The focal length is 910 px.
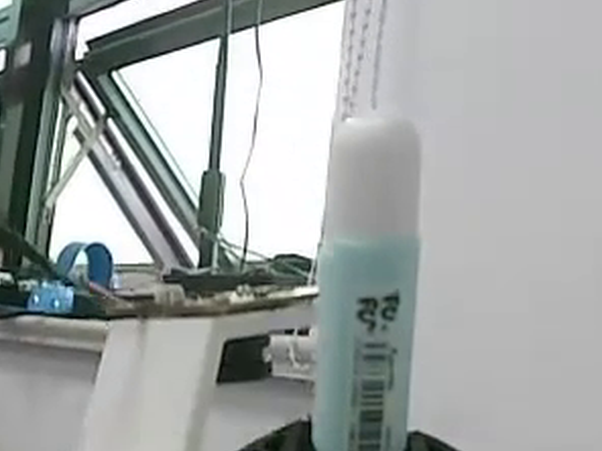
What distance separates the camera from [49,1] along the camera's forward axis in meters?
1.83

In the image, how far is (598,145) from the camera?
1.918ft

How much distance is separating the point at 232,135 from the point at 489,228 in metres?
0.69

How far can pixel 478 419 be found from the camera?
0.62m

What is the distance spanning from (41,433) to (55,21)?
89.2 centimetres

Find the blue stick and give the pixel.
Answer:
(363, 287)

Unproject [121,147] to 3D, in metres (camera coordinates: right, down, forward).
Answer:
(-0.292, -0.127, 1.564)

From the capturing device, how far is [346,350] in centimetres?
11.9

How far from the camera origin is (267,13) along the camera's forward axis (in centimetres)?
128.8

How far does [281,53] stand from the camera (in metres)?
1.25

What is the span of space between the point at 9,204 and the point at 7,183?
0.130 feet

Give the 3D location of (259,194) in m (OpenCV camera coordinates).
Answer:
(-0.054, -0.041, 1.229)

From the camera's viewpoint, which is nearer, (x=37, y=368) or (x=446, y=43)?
(x=446, y=43)

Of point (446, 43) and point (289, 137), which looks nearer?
point (446, 43)

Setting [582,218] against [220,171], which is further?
[220,171]

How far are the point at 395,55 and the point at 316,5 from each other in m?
0.48

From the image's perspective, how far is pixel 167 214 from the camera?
1443 millimetres

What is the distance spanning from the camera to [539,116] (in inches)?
24.65
